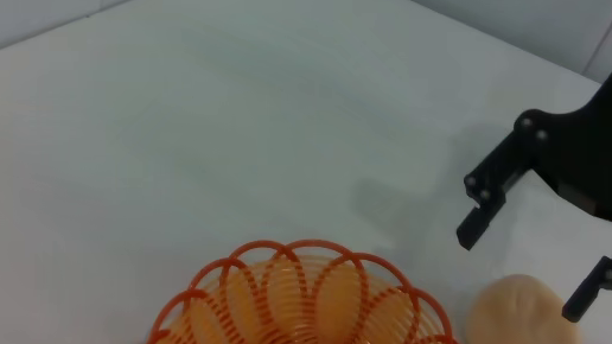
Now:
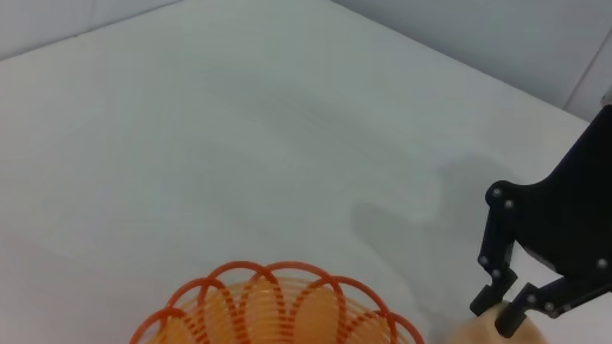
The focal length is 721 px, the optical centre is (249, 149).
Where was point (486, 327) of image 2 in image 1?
[505, 303]
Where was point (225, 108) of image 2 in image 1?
[240, 85]
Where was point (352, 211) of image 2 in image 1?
[371, 186]
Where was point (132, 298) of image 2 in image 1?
[154, 279]
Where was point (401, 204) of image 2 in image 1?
[420, 177]
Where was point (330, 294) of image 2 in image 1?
[351, 271]
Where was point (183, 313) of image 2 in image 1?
[205, 294]
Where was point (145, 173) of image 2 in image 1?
[162, 153]
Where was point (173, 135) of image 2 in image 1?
[189, 114]
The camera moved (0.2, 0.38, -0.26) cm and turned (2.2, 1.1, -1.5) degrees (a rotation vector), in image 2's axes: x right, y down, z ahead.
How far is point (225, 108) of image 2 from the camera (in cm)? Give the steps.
Match in image 1: (240, 85)
Lens distortion: small
Corrected for the turn = (240, 85) rotated by (-2.2, -1.1, 1.5) degrees = (228, 112)
Shift in y = 112 - 108 = 4 px, too small to triangulate
Estimated depth: about 59.6 cm
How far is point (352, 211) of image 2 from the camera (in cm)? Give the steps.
Match in image 1: (371, 186)
Lens distortion: small
Corrected for the turn = (371, 186) rotated by (-2.2, -1.1, 1.5) degrees = (356, 217)
Shift in y = 217 - 211 = 6 px, too small to triangulate
Estimated depth: about 53.0 cm
